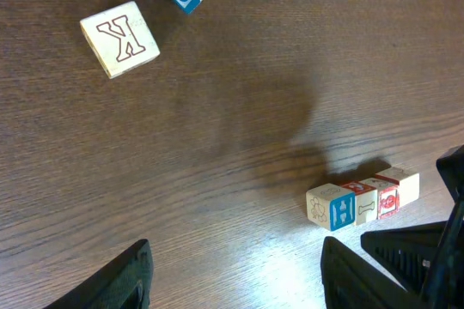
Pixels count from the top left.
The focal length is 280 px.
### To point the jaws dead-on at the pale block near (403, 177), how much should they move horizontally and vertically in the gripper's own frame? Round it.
Right by 17 cm, down by 7 cm

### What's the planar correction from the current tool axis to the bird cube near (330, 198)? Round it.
Right by 8 cm, down by 7 cm

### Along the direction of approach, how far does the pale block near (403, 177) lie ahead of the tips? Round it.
17 cm

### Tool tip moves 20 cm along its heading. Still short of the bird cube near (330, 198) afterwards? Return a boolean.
False

